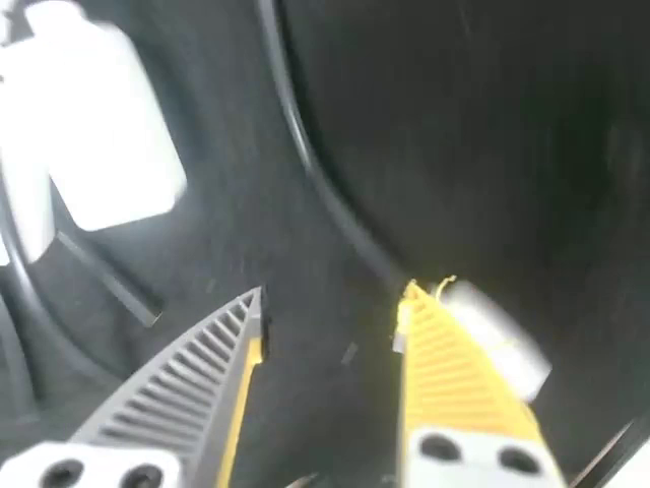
point <519, 165> observed depth (centimeters) = 15.1
depth order point <612, 461> vs point <241, 24> - farther = point <612, 461>
farther from lens, point <398, 27> or point <480, 402> = point <398, 27>
point <223, 312> camera depth (centimeters) = 11.6
depth at point <106, 33> (centimeters) = 12.5
point <519, 165> → point <241, 24> length (centimeters) = 9.7
Euclidean distance point <480, 402> to point <612, 461> (centimeters) = 18.7
